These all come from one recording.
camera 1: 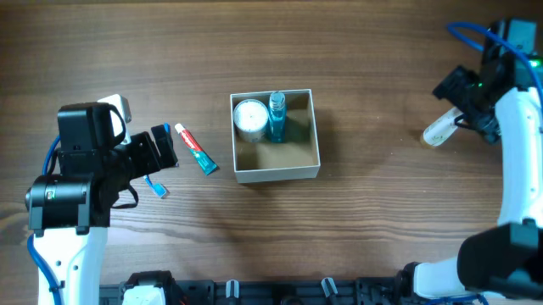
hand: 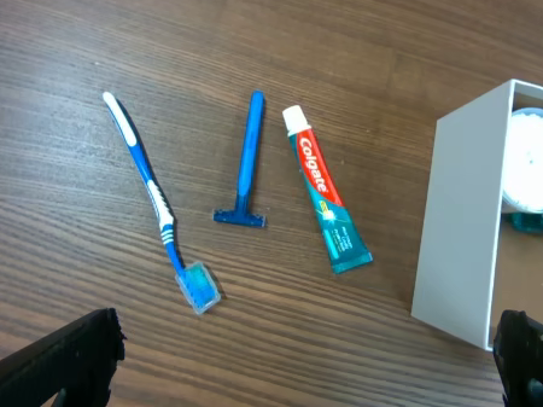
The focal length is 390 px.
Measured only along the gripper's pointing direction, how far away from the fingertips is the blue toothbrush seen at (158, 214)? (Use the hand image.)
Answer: 19.5 cm
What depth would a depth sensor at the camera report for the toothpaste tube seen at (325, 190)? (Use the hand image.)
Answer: 32.3 cm
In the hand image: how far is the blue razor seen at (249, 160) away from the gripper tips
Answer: 24.0 cm
